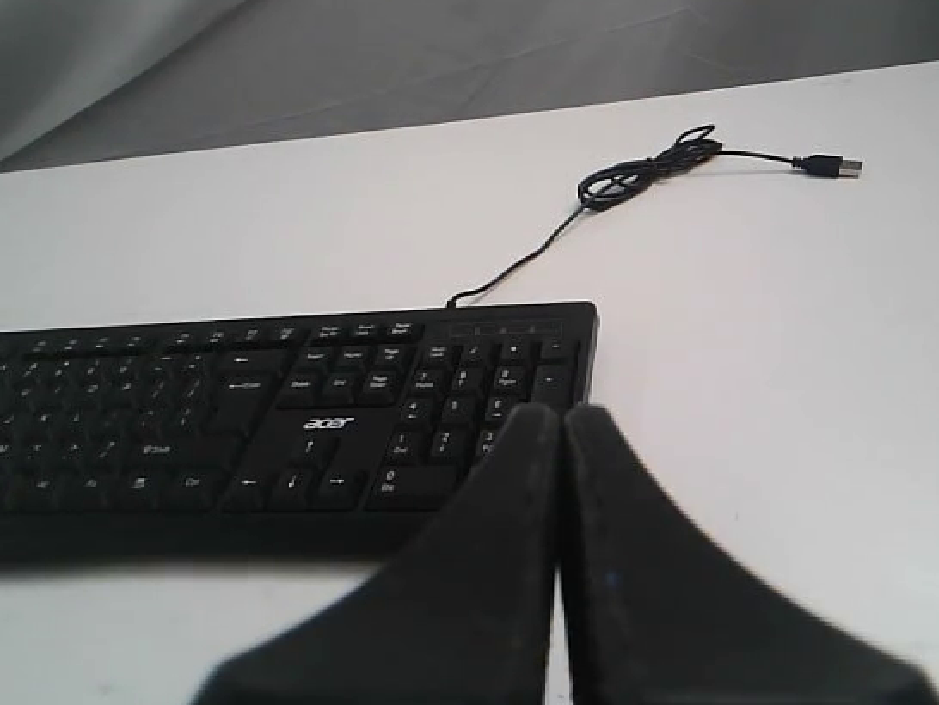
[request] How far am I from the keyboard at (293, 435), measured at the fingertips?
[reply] ~28.0 cm
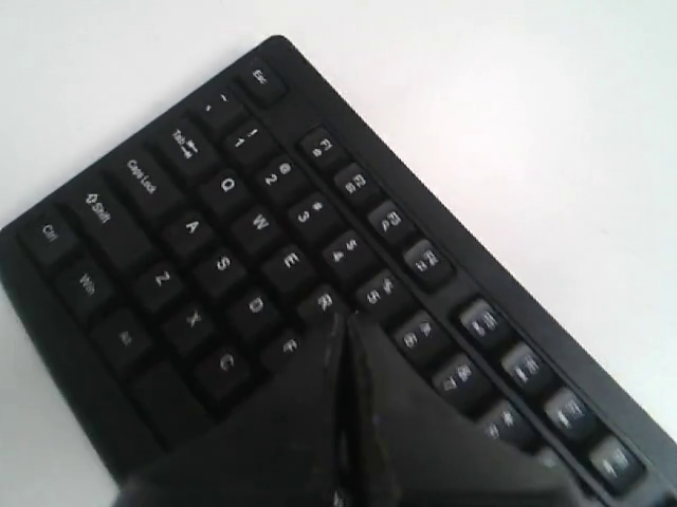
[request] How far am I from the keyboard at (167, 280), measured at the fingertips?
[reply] ~8.4 cm
